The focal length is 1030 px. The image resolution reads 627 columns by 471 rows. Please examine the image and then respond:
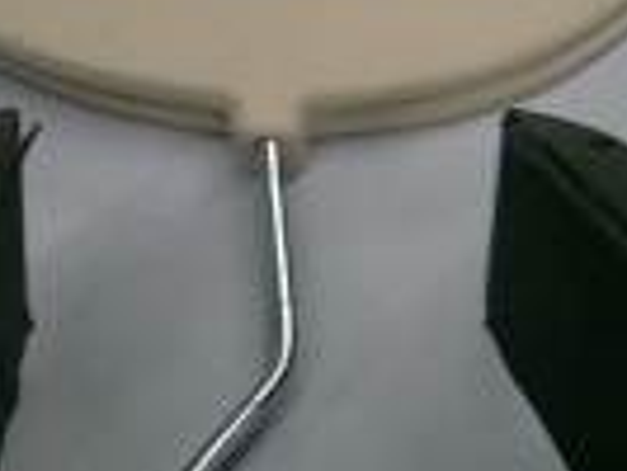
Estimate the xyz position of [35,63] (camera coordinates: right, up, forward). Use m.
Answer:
(-0.036, 0.022, 0.126)

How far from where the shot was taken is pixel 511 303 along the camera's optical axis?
9.7cm

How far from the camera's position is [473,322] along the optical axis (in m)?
0.127

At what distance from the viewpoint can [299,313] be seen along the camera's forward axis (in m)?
0.123

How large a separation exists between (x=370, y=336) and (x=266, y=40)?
0.040 meters

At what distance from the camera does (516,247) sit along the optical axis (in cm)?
9.5

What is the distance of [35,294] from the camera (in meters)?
0.118

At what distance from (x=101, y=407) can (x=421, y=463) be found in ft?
0.118

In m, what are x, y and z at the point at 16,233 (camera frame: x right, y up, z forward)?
(-0.026, 0.000, 0.087)

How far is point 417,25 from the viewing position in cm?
13.8

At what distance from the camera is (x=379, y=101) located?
0.436ft

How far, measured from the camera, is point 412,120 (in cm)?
13.5

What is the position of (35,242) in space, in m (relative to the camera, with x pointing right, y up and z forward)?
(-0.034, -0.001, 0.121)

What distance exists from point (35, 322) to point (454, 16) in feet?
0.225

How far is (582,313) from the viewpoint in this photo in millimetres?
85

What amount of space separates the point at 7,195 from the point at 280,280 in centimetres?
4.4

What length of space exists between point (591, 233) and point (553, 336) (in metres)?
0.011
